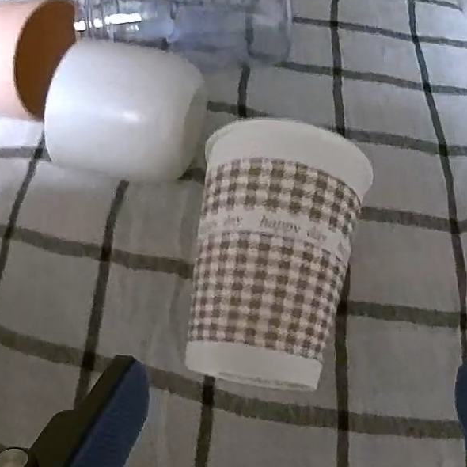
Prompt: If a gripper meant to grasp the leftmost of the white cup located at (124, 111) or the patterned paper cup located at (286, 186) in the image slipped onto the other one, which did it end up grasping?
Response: the patterned paper cup

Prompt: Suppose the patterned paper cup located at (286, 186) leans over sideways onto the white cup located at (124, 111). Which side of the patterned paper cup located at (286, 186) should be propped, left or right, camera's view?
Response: left

